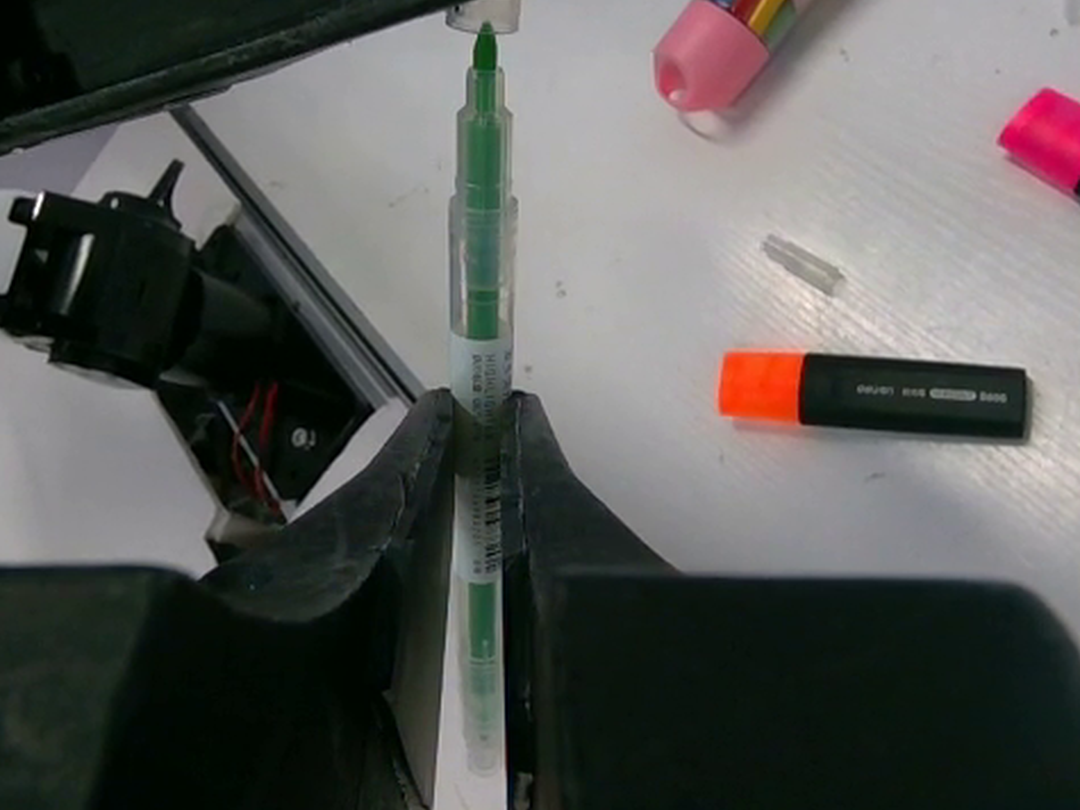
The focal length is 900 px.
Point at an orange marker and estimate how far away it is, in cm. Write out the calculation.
Location: (792, 387)
Edge pixels: (722, 384), (1028, 404)
Apparent size = √((1028 - 722)² + (404 - 384)²) = 307 px
Real size ≈ 10.3 cm
Depth = focal length · real size / apparent size = 900 · 10.3 / 307 = 30.2 cm
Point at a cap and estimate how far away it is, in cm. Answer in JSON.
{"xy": [1058, 135], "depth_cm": 30.3}
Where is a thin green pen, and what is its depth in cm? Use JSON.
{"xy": [483, 205], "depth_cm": 12.7}
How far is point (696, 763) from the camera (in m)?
0.030
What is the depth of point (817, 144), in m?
0.370
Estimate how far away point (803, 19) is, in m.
0.392
